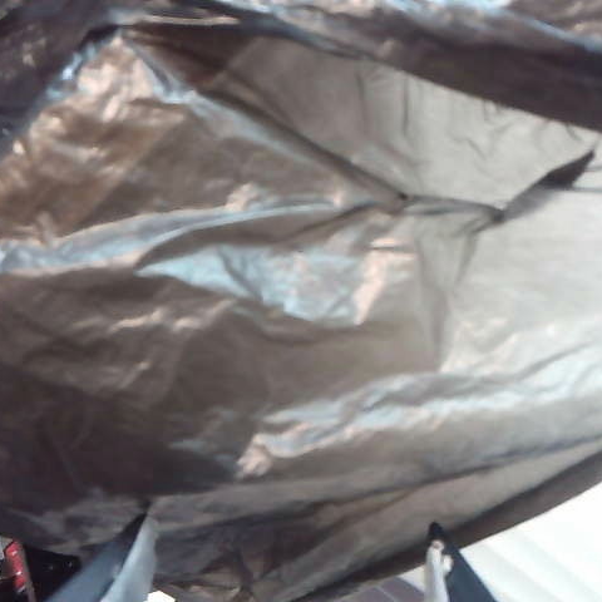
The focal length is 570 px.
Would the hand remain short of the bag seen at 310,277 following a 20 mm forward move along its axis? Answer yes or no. No.
